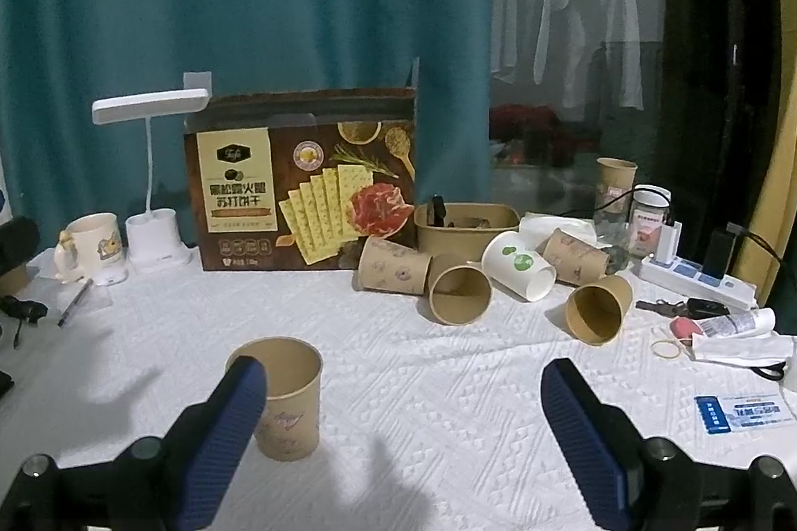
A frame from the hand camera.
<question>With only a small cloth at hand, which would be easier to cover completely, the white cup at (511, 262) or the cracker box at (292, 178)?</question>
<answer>the white cup</answer>
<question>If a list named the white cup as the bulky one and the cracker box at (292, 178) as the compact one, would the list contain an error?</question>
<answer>yes</answer>
